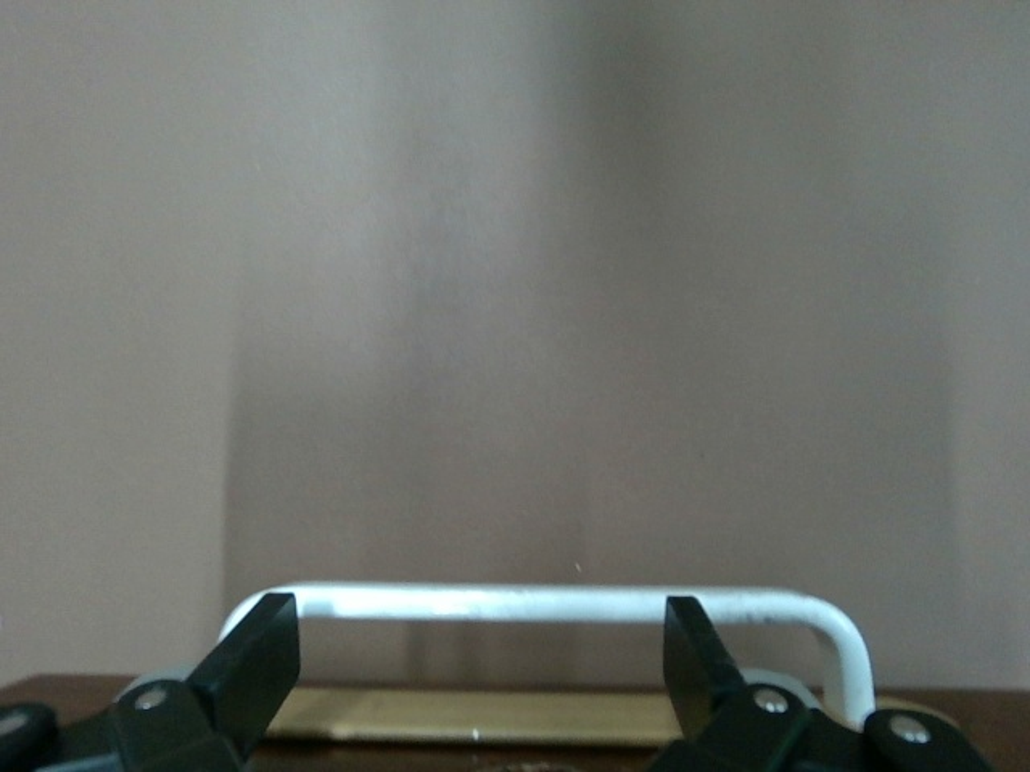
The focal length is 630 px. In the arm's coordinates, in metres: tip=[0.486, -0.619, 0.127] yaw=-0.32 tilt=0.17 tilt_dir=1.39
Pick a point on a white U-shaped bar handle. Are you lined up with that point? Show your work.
White U-shaped bar handle: pixel (848, 698)
Where the gripper would land: (506, 545)
Error right in the picture ≈ 0.117 m
Error up in the picture ≈ -0.038 m
Picture right, in the arm's axes = (cos(yaw), sin(yaw)) = (cos(-0.32), sin(-0.32)) = (0.949, -0.315)
Picture up, in the arm's axes = (-sin(yaw), cos(yaw)) = (0.315, 0.949)
Move = error right × picture right + error up × picture up = 0.117 × (0.949, -0.315) + (-0.038) × (0.315, 0.949) = (0.099, -0.073) m
Target = tip + move = (0.486, -0.619) + (0.099, -0.073) = (0.585, -0.692) m
Length of the move = √(0.099² + (-0.073)²) = 0.123 m
Lined up (within 0.02 m)? 0.123 ≥ 0.02, so no
